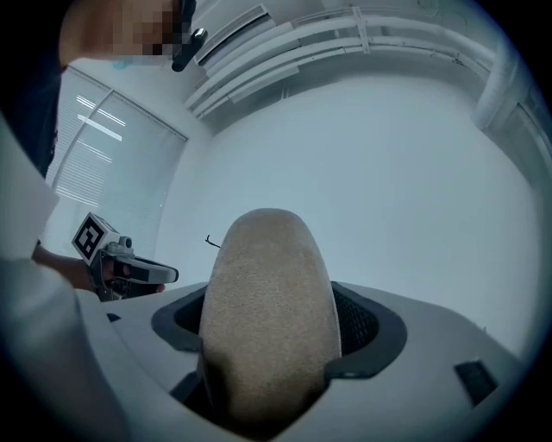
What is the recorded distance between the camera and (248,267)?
78 millimetres

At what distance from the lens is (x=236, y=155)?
44.13 inches

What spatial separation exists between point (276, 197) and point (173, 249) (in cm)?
123.0

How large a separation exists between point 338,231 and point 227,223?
2.454 feet

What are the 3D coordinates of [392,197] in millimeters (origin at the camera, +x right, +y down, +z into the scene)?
(556, -99, 495)

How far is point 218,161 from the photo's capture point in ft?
4.114

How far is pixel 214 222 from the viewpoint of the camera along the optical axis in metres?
1.006

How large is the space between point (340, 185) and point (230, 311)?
0.714m

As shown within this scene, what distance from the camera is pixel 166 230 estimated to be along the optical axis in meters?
1.104

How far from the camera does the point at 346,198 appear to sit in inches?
23.82

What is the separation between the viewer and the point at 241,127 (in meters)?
1.272

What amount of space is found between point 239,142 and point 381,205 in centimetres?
128.9

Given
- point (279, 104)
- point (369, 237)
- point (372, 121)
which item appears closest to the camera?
point (369, 237)

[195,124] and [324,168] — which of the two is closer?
[324,168]

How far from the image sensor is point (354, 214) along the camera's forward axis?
57.0cm

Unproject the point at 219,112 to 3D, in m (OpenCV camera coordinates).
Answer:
(-0.889, -1.656, 1.623)

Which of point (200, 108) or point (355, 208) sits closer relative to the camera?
point (355, 208)

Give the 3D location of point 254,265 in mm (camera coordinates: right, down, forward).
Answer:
(-13, 30, 79)

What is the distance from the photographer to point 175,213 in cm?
119.8

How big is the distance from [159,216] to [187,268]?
24.00 inches

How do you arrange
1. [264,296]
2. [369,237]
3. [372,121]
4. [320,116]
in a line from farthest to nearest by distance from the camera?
[320,116]
[372,121]
[369,237]
[264,296]

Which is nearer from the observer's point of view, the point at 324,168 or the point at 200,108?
the point at 324,168

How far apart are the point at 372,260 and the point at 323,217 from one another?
0.308 m
